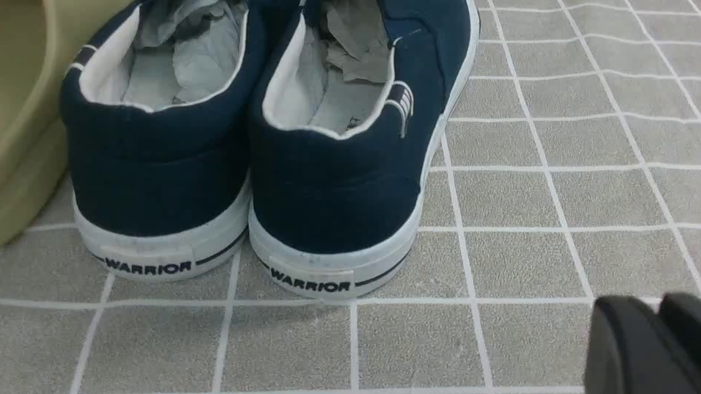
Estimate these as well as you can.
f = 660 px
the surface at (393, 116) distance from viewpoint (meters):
0.230
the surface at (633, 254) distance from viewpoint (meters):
0.291
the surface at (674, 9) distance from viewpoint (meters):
0.453
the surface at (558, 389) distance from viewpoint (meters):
0.243
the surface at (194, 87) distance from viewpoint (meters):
0.288
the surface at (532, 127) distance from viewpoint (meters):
0.356
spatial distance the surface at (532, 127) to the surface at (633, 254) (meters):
0.094
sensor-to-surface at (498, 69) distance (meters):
0.394
